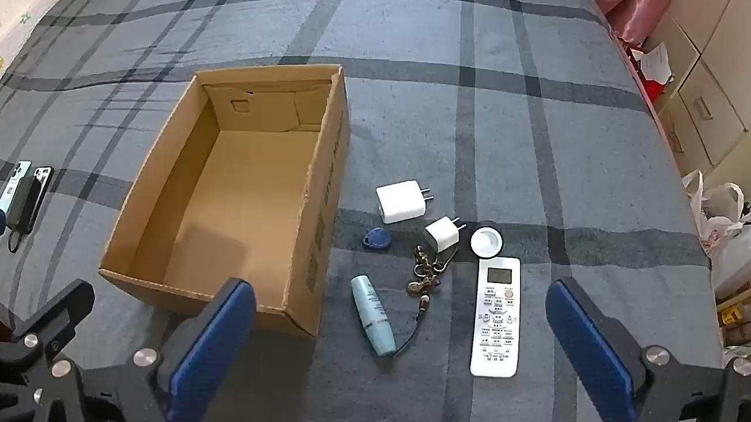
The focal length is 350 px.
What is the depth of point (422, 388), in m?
0.307
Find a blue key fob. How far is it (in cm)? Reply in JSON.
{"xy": [376, 237], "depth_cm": 40.3}
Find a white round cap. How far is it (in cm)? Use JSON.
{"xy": [484, 240], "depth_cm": 37.3}
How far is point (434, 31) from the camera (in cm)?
65.0
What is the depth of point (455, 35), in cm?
64.7
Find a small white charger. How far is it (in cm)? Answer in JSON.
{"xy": [401, 201], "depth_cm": 41.4}
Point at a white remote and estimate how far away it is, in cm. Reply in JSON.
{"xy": [494, 357], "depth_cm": 31.3}
